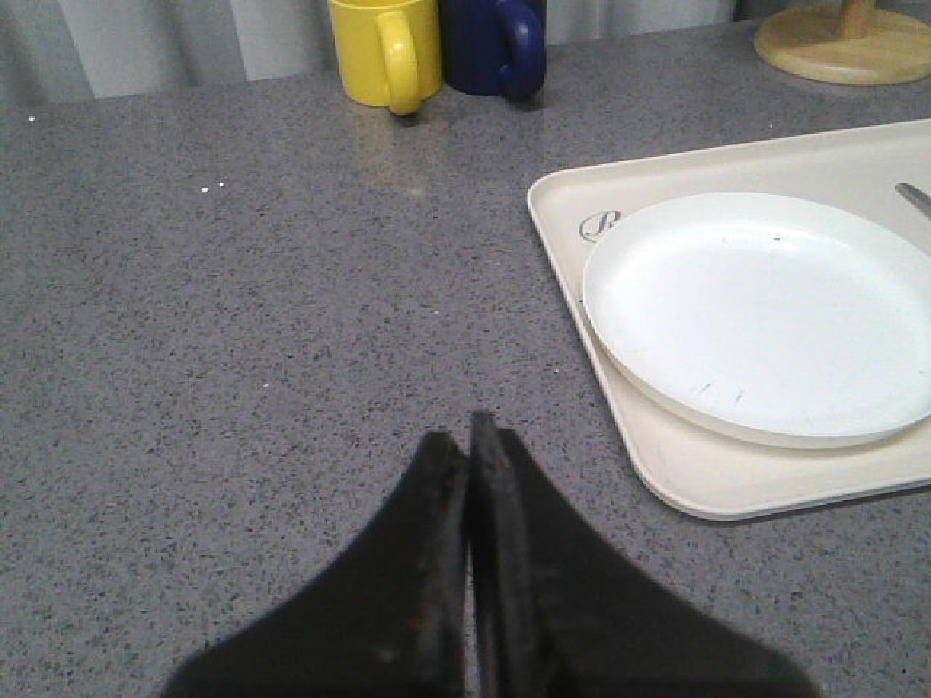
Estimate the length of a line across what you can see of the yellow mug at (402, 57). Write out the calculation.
Real size: about 8.2 cm
Endpoints: (338, 57), (440, 57)
Size in pixels = 440 - 338 = 102 px
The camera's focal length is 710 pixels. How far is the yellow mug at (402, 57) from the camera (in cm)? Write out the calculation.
Distance = focal length * real size / size in pixels = 710 * 8.2 / 102 = 57.1 cm
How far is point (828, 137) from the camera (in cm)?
49.7
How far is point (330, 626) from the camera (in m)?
0.064
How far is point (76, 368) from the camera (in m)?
0.382
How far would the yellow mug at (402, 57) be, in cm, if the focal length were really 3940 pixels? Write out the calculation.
Distance = focal length * real size / size in pixels = 3940 * 8.2 / 102 = 316.7 cm
